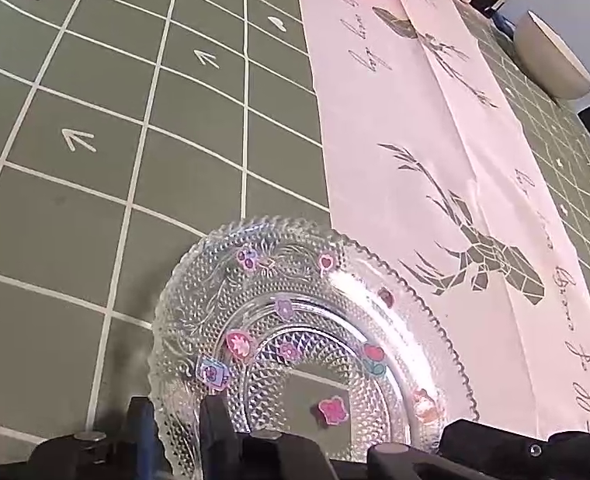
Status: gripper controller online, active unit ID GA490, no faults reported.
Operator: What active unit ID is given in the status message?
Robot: The active unit ID is GA490.
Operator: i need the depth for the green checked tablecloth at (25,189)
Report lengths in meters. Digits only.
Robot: 0.182
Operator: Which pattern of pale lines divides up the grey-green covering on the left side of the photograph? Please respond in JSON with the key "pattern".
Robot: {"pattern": "grid"}
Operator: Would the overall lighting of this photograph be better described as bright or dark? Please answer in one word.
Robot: Bright
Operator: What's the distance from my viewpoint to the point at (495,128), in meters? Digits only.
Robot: 0.526
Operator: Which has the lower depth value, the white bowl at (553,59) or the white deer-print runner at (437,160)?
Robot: white deer-print runner
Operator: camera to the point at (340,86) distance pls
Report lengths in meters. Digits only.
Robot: 0.370
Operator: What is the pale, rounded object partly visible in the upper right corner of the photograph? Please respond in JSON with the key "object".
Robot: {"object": "bowl"}
